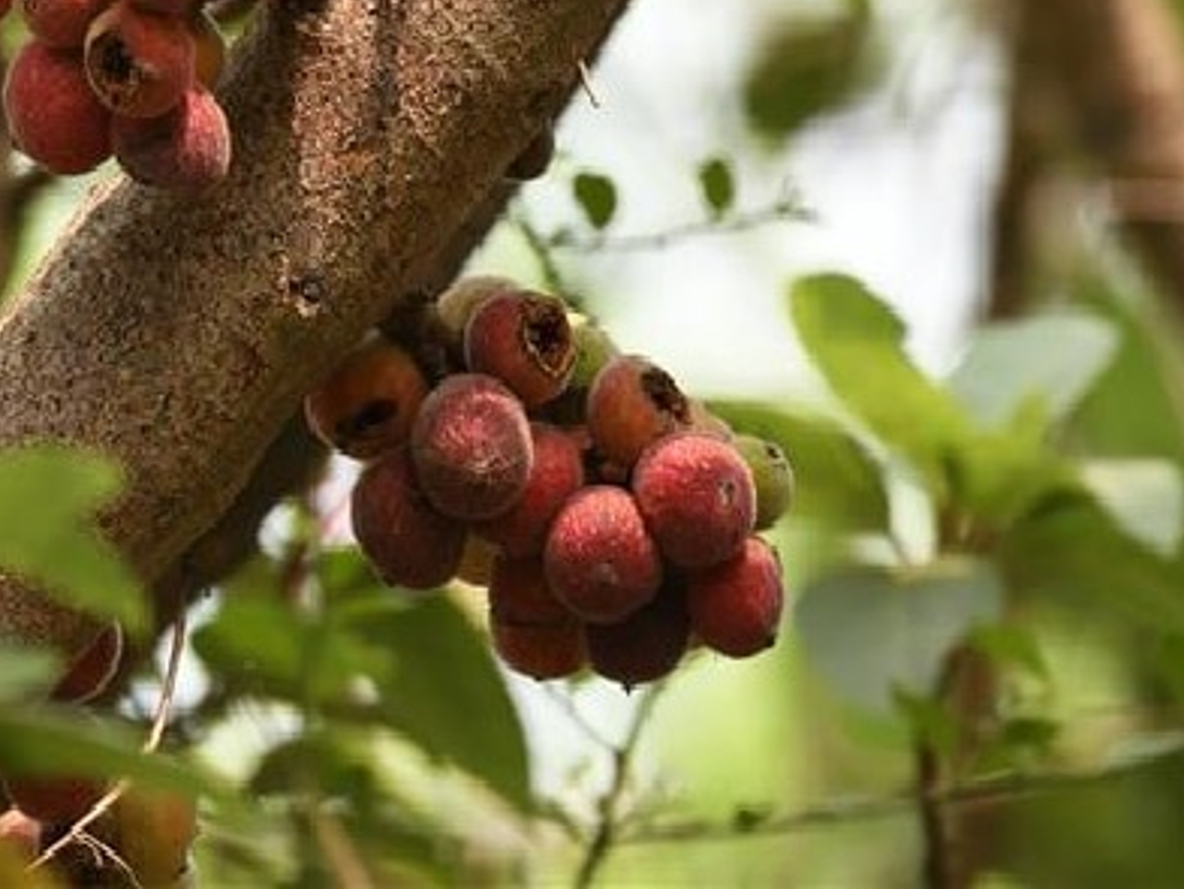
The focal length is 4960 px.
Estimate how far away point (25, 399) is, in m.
0.95
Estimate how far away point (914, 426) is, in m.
1.28
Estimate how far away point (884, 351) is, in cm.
126.8
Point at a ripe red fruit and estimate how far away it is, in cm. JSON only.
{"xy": [471, 447], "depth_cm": 97.5}
